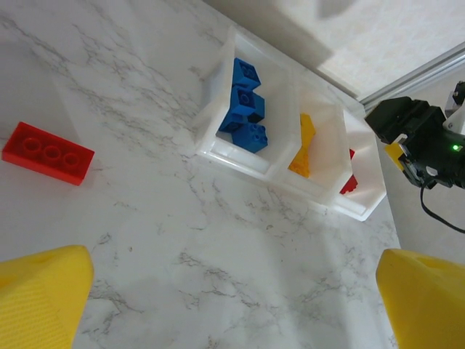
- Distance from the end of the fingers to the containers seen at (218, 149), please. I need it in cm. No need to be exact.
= 26
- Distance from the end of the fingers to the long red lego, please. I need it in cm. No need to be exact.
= 23
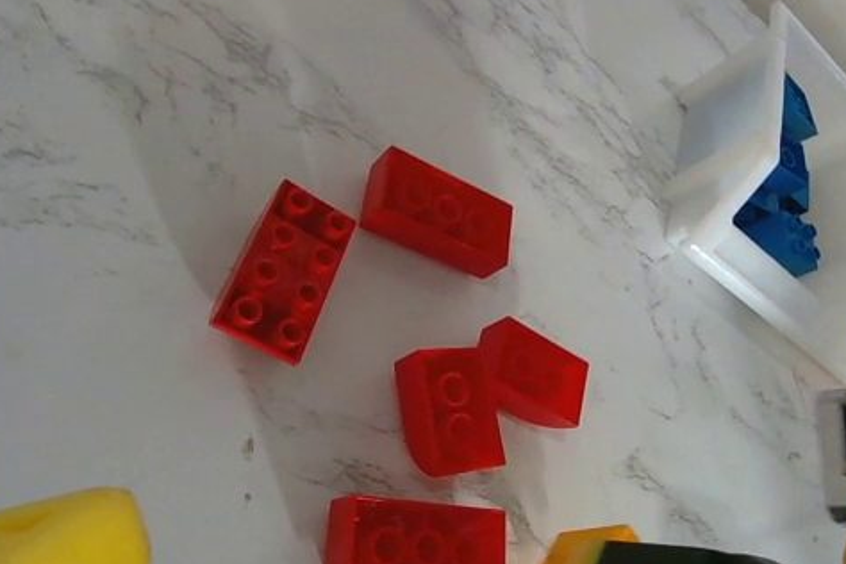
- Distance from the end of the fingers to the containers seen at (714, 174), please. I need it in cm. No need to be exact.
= 34
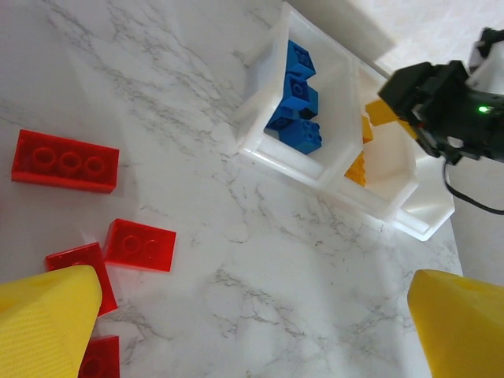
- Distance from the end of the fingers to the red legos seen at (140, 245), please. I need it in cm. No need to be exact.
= 16
